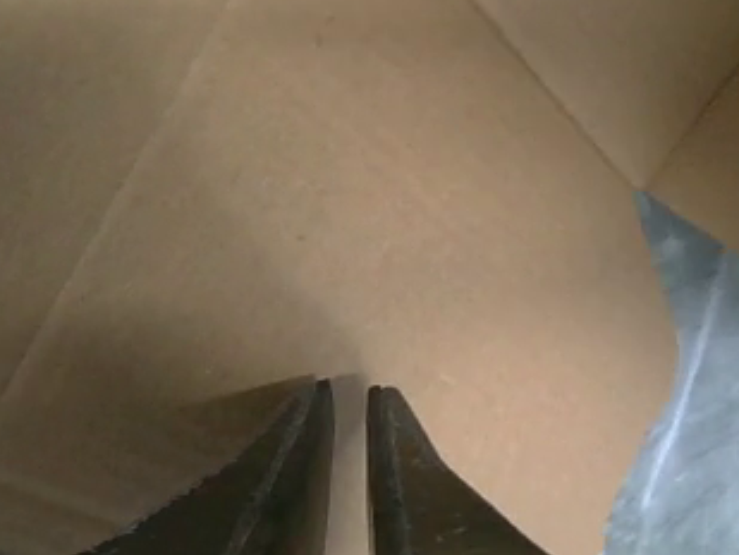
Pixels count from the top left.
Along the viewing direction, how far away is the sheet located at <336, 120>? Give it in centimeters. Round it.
Around 14 centimeters.
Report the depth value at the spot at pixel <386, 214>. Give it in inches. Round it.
Around 6 inches.
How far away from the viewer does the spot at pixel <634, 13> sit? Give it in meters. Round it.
Around 0.18 meters.
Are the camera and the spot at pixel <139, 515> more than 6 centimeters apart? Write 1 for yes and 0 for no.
1
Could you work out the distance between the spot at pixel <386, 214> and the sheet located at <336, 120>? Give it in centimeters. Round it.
Around 2 centimeters.
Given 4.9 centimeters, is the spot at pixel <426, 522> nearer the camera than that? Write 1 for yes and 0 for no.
0
